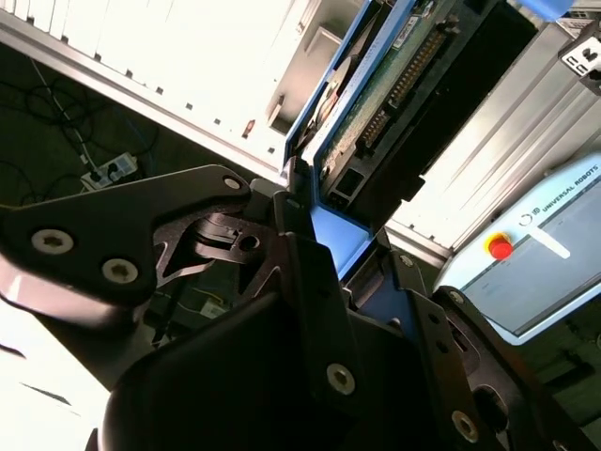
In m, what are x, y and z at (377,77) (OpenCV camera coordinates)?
(0.028, -0.053, 0.135)

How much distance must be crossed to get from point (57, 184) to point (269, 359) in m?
1.693

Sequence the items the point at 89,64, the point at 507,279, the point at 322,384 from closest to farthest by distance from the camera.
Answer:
1. the point at 322,384
2. the point at 89,64
3. the point at 507,279

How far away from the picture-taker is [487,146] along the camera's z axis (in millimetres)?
496

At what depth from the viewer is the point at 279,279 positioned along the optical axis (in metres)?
0.092

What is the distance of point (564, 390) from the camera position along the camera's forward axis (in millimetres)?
2045

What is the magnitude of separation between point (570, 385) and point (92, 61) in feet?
8.514

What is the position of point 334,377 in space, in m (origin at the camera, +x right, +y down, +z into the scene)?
(0.006, 0.028, 0.067)

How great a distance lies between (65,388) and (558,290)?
0.683 metres

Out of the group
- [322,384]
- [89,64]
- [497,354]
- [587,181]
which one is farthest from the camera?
[587,181]

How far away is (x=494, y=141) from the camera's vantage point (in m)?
0.492

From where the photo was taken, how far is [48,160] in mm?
1408

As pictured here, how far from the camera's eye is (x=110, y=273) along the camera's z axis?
67 mm

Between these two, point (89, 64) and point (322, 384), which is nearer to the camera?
point (322, 384)

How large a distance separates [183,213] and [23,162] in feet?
5.556

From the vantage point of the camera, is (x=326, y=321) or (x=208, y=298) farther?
(x=208, y=298)

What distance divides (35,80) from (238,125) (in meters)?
1.193

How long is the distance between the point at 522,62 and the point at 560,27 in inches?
1.89

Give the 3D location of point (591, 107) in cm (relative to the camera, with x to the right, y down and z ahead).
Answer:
(37.1, -14.8, 46.7)

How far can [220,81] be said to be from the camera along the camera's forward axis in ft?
1.515

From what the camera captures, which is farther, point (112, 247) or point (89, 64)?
point (89, 64)

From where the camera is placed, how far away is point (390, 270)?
0.405 feet

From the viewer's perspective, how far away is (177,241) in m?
0.096
